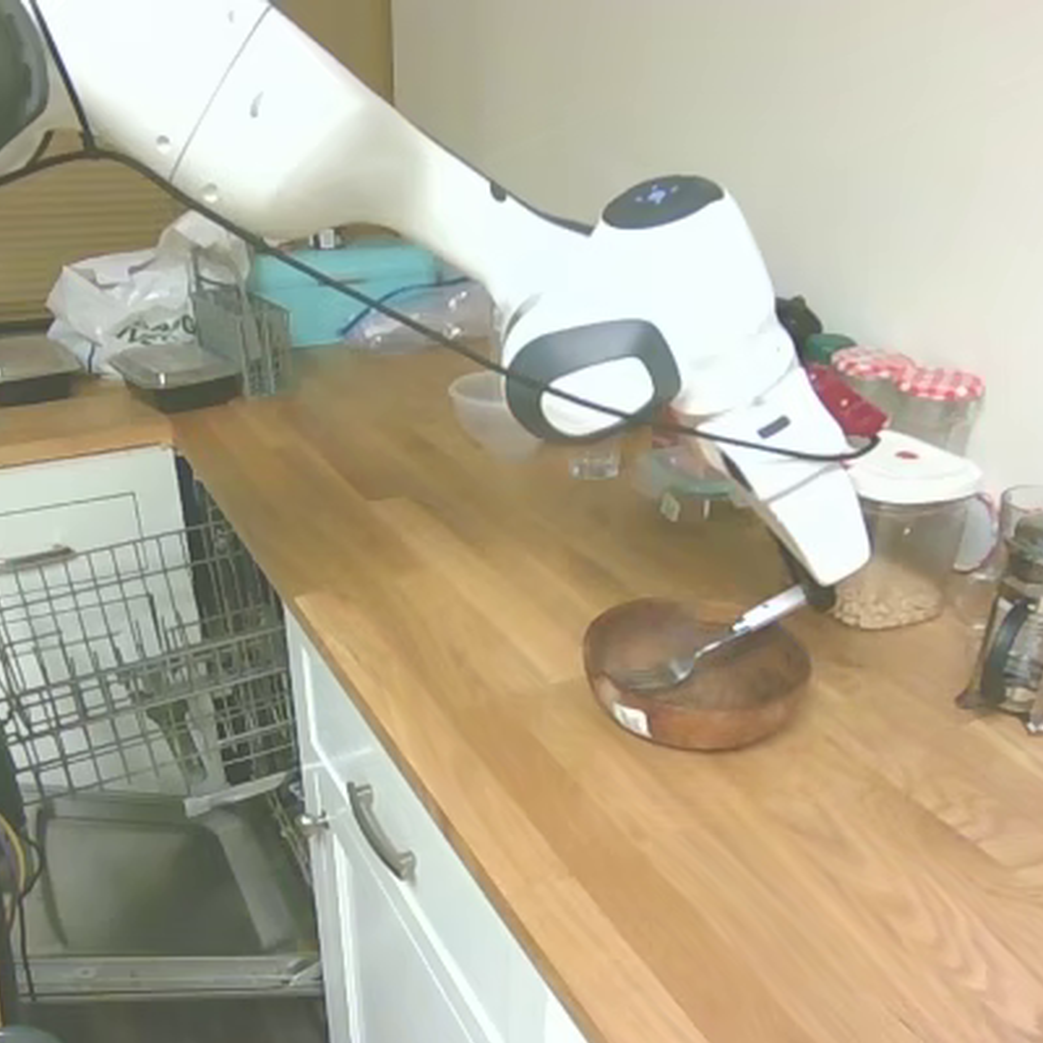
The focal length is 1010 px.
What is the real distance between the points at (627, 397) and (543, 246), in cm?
14.6
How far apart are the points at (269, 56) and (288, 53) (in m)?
0.011
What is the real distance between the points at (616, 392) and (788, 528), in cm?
13.7
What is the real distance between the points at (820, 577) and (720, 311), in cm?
18.1
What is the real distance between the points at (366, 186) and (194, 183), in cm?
9.8
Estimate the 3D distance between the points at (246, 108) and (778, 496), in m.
0.374
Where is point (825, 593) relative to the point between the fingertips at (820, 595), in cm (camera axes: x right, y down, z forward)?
-0.1, -0.2, -1.4
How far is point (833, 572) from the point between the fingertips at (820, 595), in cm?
14.7
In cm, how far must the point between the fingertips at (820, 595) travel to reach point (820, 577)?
14.7
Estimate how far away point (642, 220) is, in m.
0.574
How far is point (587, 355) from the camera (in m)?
0.601
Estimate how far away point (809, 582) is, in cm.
76.3
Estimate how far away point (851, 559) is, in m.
0.646
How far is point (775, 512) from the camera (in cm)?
63.3
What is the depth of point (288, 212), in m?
0.557
